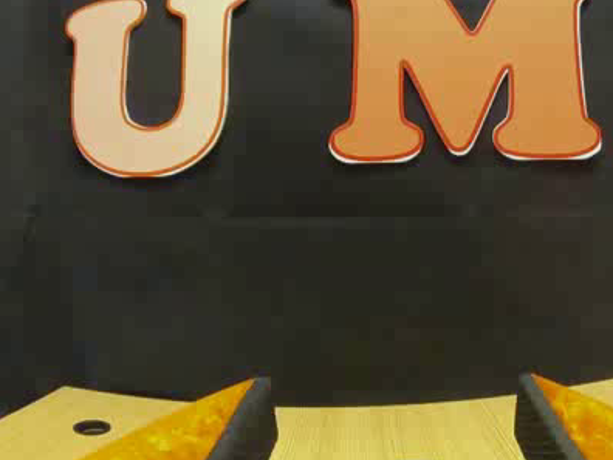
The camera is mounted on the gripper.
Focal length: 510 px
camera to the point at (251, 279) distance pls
about 0.711 m
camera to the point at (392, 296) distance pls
about 0.687 m
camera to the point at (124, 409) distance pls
about 0.710 m
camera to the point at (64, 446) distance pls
about 0.567 m
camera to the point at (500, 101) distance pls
about 0.624 m
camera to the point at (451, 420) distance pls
about 0.638 m
